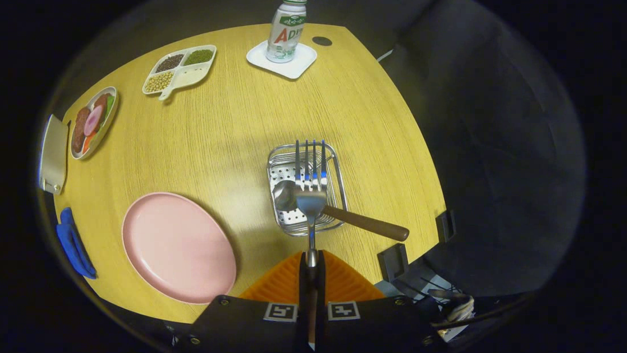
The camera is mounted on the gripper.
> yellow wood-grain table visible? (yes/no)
Yes
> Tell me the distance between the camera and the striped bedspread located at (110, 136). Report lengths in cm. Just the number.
Not in frame
